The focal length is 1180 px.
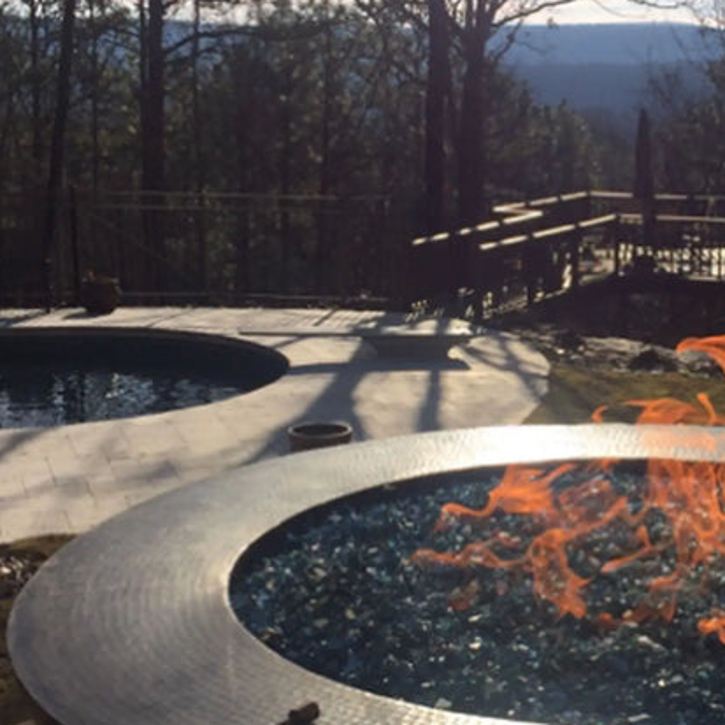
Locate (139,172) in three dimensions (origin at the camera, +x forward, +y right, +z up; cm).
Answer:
(2559, -473, 404)

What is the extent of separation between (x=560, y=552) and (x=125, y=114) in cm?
2364

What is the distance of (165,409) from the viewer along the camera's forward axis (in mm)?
9070

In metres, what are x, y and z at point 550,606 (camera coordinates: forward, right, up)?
(2.85, 0.46, -0.59)

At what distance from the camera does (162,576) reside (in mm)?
2887

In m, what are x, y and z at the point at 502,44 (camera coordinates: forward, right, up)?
(21.12, 2.53, 5.72)

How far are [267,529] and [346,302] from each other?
9109 millimetres

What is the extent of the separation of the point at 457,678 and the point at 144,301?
11.3 metres

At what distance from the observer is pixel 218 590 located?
283 centimetres

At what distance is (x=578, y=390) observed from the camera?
8187mm

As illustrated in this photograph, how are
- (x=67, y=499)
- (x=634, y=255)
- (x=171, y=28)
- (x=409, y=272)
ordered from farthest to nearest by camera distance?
(x=171, y=28)
(x=634, y=255)
(x=409, y=272)
(x=67, y=499)

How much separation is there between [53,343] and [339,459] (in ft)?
22.5

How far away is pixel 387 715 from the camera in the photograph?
7.09ft

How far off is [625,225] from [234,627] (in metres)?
13.0

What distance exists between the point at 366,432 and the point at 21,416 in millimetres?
3149

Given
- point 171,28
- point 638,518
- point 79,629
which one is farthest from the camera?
point 171,28

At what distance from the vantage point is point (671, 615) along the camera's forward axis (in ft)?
9.03

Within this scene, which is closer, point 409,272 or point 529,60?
point 409,272

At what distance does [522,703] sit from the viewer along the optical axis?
7.94 ft

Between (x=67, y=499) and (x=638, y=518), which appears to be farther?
(x=67, y=499)

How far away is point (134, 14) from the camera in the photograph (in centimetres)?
2146

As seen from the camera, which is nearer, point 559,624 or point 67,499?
point 559,624

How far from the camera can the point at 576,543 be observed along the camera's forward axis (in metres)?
3.25
